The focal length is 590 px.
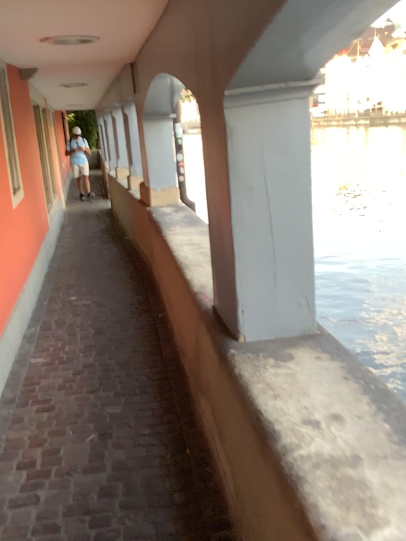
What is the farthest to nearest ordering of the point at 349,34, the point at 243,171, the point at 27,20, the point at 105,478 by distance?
1. the point at 27,20
2. the point at 105,478
3. the point at 243,171
4. the point at 349,34

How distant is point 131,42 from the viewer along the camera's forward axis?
3.95 meters

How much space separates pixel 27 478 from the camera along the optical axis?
2.45 meters

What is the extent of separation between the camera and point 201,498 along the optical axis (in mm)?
2266

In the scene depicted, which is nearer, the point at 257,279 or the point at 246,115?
the point at 246,115

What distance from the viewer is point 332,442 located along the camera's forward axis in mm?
1437

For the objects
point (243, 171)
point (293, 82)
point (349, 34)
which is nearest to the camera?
point (349, 34)

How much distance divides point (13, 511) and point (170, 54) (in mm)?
2378

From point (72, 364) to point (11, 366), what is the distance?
38cm

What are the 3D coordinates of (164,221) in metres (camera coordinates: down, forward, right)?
(-0.40, 4.82, -0.31)

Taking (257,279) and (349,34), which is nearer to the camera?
(349,34)

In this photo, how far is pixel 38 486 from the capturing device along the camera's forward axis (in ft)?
7.82

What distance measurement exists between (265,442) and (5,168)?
3424mm

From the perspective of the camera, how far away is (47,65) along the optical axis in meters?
4.93

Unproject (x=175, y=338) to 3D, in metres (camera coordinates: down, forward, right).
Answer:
(0.39, 3.29, -0.15)

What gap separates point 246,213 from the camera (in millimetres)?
2040

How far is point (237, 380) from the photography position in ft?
6.05

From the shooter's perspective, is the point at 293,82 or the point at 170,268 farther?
the point at 170,268

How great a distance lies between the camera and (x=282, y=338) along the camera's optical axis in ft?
7.03

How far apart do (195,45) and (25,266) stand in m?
3.26

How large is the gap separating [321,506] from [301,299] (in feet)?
3.41

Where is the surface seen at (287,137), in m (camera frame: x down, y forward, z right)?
(-0.45, 2.00, 0.28)

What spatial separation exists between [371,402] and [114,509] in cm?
115
